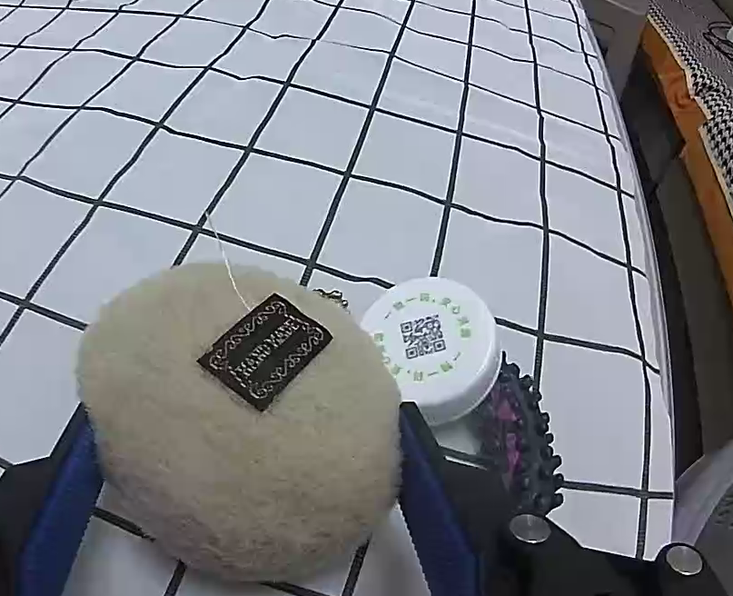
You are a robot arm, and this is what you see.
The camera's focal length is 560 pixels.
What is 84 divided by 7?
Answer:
84 divided by 7 is 12.
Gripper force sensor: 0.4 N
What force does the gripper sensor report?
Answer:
0.4 N
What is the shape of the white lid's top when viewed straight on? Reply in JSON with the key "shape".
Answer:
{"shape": "circle"}
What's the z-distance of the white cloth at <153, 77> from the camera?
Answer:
Around 22.6 centimeters.
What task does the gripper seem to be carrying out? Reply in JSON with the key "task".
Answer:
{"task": "grasping a fuzzy beige object"}
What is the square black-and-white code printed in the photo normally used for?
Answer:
Scanning to get information
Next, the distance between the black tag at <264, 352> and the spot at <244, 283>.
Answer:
Around 1.8 centimeters.
